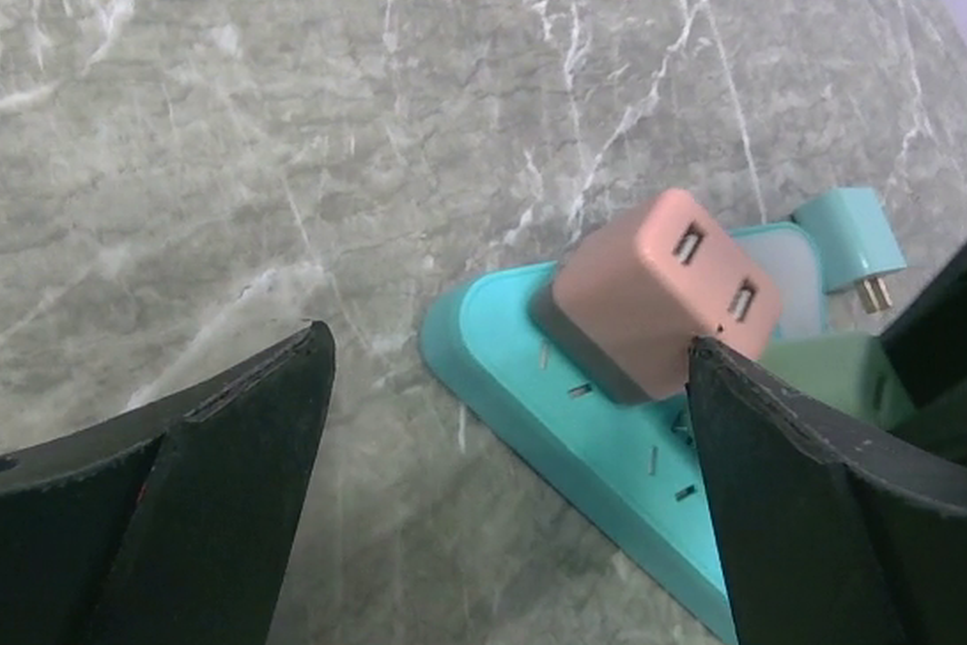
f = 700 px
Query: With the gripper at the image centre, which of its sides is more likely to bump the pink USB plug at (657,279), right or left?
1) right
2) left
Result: 1) right
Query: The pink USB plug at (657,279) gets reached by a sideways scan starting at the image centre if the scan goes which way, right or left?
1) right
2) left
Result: 1) right
